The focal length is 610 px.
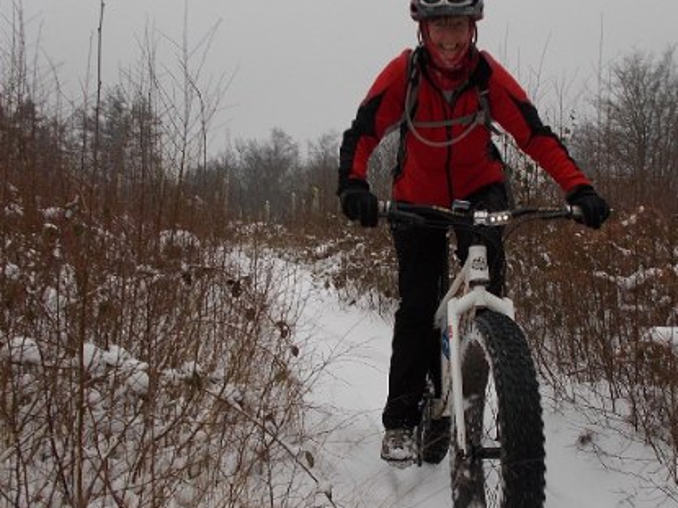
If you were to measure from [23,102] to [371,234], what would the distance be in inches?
249

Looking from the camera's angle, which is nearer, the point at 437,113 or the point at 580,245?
the point at 437,113

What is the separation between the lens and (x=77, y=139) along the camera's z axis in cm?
255

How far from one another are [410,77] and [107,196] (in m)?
1.37

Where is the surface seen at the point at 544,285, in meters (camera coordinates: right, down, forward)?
(1.34, 0.20, 3.85)

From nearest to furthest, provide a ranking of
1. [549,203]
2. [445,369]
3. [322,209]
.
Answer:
[445,369] → [549,203] → [322,209]

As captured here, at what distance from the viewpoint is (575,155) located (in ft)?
15.6

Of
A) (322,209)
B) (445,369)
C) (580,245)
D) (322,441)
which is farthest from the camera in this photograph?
(322,209)

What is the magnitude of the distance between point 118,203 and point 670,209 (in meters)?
2.91

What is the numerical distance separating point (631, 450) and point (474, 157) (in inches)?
62.1

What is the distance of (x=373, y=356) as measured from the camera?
536cm

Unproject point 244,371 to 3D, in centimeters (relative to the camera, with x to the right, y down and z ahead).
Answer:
(-48, 61, 324)

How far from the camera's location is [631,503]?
2349 millimetres

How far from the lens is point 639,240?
3.41 m

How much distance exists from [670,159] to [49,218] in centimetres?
331

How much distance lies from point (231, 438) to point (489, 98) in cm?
176

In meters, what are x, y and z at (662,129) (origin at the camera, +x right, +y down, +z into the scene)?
(2.18, -0.84, 3.92)

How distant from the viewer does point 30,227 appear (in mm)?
2465

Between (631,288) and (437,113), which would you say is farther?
(631,288)

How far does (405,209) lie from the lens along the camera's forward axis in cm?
219

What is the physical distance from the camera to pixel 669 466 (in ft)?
7.71

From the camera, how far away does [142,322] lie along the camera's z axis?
286 cm

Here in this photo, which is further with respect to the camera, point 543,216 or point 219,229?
point 219,229
